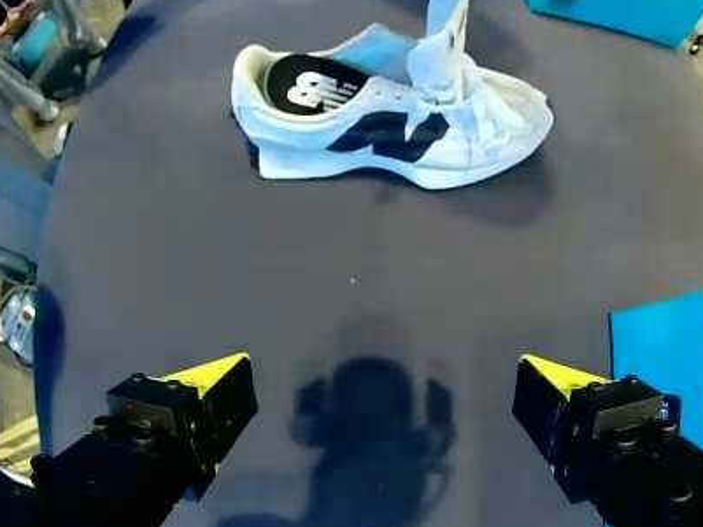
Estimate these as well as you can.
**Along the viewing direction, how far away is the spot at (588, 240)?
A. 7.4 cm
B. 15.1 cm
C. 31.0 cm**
C

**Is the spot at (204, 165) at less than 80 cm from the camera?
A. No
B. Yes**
B

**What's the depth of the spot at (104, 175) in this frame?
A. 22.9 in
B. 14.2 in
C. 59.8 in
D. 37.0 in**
B

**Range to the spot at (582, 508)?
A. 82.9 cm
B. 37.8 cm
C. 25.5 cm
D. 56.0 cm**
C

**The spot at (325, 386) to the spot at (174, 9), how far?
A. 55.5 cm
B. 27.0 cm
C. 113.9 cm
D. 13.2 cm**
A

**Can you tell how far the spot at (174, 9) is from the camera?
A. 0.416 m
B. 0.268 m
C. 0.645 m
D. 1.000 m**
A

